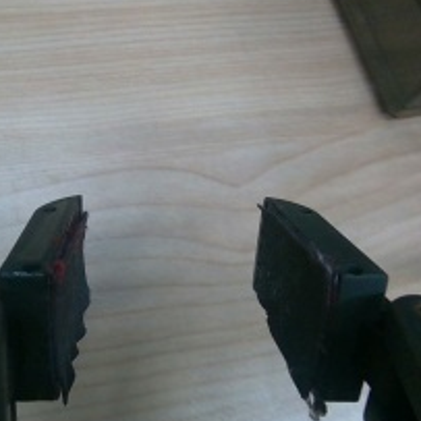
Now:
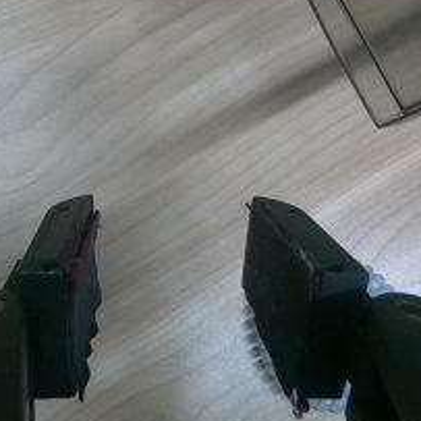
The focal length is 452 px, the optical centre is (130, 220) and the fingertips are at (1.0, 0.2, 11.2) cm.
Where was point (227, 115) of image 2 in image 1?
out of view
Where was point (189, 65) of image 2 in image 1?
[420, 197]
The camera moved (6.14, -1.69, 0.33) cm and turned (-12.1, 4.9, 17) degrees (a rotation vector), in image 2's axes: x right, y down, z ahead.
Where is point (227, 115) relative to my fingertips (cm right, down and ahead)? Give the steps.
Same point in image 1: out of view, so can't triangulate
Estimated depth ≈ 16.5 cm
Right of the camera = (x - centre x) * depth / focal length = (227 - 130) * 16.5 / 452 = 3.5 cm
Down from the camera = (y - centre y) * depth / focal length = (115 - 220) * 16.5 / 452 = -3.8 cm
From the fingertips = (right, down, depth) - fingertips = (3.5, -3.8, 16.5) - (1.0, 0.2, 11.2) = (2.5, -4.0, 5.3) cm
Would closing now pinch that exact spot? no
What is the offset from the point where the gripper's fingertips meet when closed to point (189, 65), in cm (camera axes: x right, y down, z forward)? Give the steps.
Same point in image 1: (420, 197)
Lens distortion: small
With the camera's turn undone = (420, 197) rotated by (12.1, -4.9, -17) degrees = (349, 24)
Disparity in x = 349 - 189 = 160 px
Pixels from centre = 349 - 130 = 219 px
Depth = (focal length * move right - pixels from centre * move ahead) / disparity = (452 * 6.14 - 219 * 0.33) / 160 = (2775.28 - 72.27) / 160 = 2703.01 / 160 = 16.9 cm
Right of the camera = (x - centre x) * depth / focal length = (189 - 130) * 16.9 / 452 = 2.2 cm
Down from the camera = (y - centre y) * depth / focal length = (65 - 220) * 16.9 / 452 = -5.8 cm
From the fingertips = (right, down, depth) - fingertips = (2.2, -5.8, 16.9) - (1.0, 0.2, 11.2) = (1.2, -6.0, 5.7) cm
Would closing now pinch that exact spot? no
